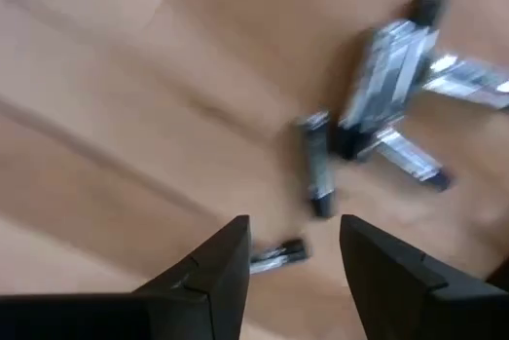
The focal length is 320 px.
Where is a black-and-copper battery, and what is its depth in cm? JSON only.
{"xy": [314, 124], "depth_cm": 12.1}
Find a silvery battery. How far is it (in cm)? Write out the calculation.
Position in the image: (463, 79)
Endpoints: (481, 103), (491, 66)
Size in pixels = sqrt((491 - 481)^2 + (103 - 66)^2) = 38 px
Physical size ≈ 1.5 cm
Depth = focal length * physical size / size in pixels = 320 * 1.5 / 38 = 12.6 cm
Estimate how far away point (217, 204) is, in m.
0.127
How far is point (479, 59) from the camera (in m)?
0.122
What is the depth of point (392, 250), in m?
0.077
